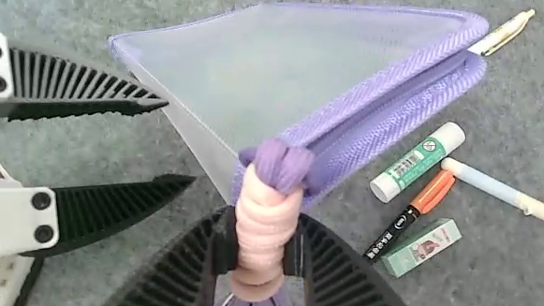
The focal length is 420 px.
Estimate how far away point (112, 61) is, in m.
0.32
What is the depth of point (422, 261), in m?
0.31
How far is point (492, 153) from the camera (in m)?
0.34
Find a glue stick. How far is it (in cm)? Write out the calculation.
Pixel: (419, 161)
Endpoints: (374, 195), (460, 128)
Size in the image = √((460 − 374)² + (195 − 128)²) = 109 px
Real size ≈ 8.6 cm
Distance from the camera = focal length × real size / size in the image = 420 × 8.6 / 109 = 33.1 cm
